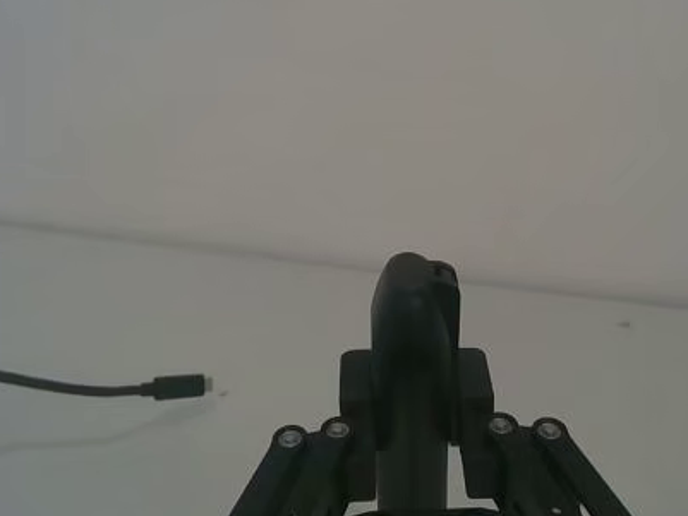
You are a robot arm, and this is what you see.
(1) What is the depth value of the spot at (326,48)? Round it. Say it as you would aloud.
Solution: Forty-five centimetres
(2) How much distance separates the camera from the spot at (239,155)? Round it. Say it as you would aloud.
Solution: Fifty centimetres
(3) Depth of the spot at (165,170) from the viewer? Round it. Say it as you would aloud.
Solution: Fifty-three centimetres
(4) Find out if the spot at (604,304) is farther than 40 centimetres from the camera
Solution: Yes
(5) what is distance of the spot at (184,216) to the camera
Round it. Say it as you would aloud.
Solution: Fifty-four centimetres
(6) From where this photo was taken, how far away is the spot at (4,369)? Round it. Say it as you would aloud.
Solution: Forty-two centimetres
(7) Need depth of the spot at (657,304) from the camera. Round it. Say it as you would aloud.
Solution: Forty-eight centimetres
